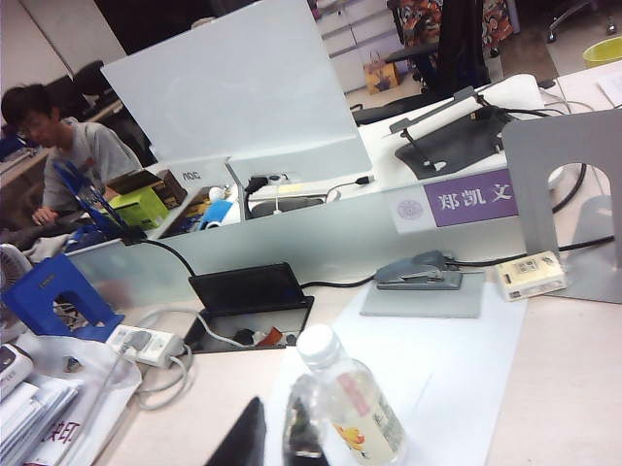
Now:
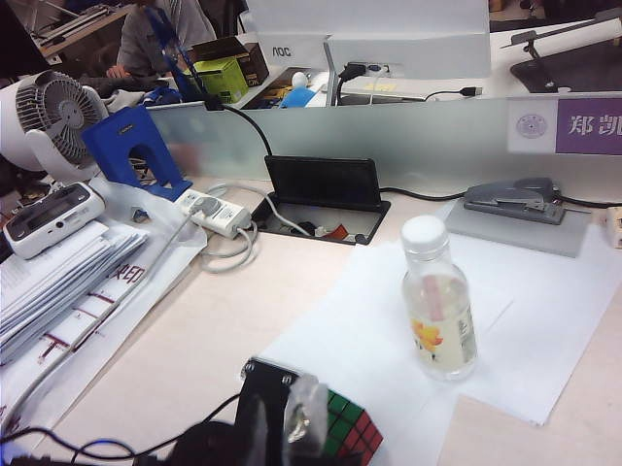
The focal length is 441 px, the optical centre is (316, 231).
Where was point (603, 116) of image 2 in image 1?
[463, 191]
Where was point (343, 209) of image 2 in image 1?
[274, 311]
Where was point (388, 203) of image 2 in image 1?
[311, 297]
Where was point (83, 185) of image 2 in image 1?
[8, 347]
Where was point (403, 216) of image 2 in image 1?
[327, 308]
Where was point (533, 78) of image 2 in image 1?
[414, 158]
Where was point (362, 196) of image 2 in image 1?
[289, 295]
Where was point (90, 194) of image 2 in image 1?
[16, 356]
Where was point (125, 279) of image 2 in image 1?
[61, 439]
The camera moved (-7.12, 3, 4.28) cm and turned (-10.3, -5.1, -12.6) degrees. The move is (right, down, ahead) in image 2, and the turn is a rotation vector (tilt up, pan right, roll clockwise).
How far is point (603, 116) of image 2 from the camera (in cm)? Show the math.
In image 1: (463, 191)
Lens distortion: small
With the camera's turn undone = (463, 191) rotated by (10.3, 5.1, 12.6) degrees = (527, 147)
Parallax in x = 527 − 603 = -76 px
Pixels from centre = 527 − 316 = 211 px
Depth = (focal length × move right − pixels from centre × move ahead) ÷ parallax = (441 × (-7.12) − 211 × 4.28) ÷ (-76) = (-3139.92 − 903.08) ÷ (-76) = -4043 ÷ (-76) = 53.2 cm
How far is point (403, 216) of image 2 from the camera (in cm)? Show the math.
In image 1: (327, 308)
Lens distortion: small
With the camera's turn undone = (327, 308) rotated by (10.3, 5.1, 12.6) degrees = (357, 234)
Parallax in x = 357 − 403 = -46 px
Pixels from centre = 357 − 316 = 41 px
Depth = (focal length × move right − pixels from centre × move ahead) ÷ parallax = (441 × (-7.12) − 41 × 4.28) ÷ (-46) = (-3139.92 − 175.48) ÷ (-46) = -3315.4 ÷ (-46) = 72.1 cm
